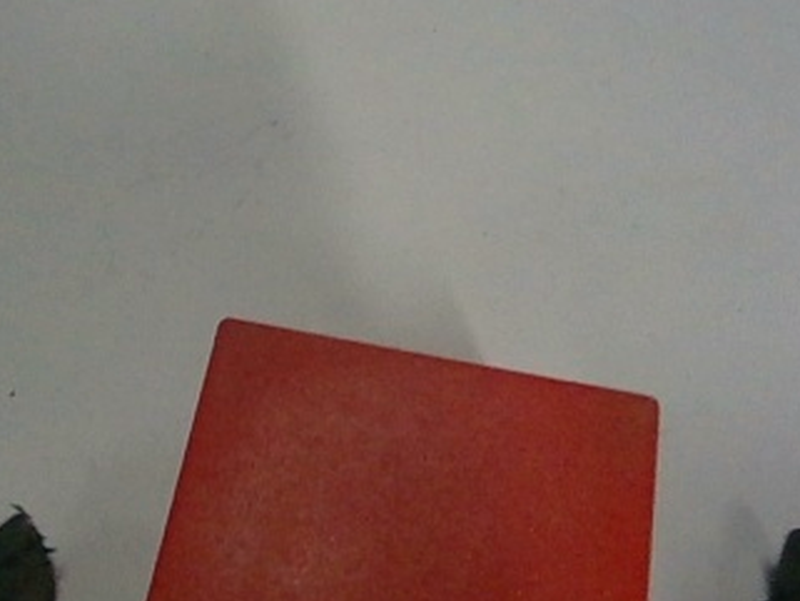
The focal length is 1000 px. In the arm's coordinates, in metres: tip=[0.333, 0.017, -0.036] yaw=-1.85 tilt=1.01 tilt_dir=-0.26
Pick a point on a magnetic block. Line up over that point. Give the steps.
Magnetic block: at (397, 599)
Spot straight below the gripper: (407, 560)
Gap right in the image ≈ -0.002 m
Gap up in the image ≈ -0.009 m
Image right, in the arm's axes = (cos(yaw), sin(yaw)) = (cos(-1.85), sin(-1.85)) = (-0.276, -0.961)
Image up, in the arm's axes = (-sin(yaw), cos(yaw)) = (0.961, -0.276)
Move = gap right × image right + gap up × image up = -0.002 × (-0.276, -0.961) + (-0.009) × (0.961, -0.276) = (-0.008, 0.004) m
New position = tip + move = (0.333, 0.017) + (-0.008, 0.004) = (0.325, 0.021) m
Length of the move = √((-0.008)² + 0.004²) = 0.009 m
Already lined up (within 0.02 m)? 0.009 < 0.02, so yes
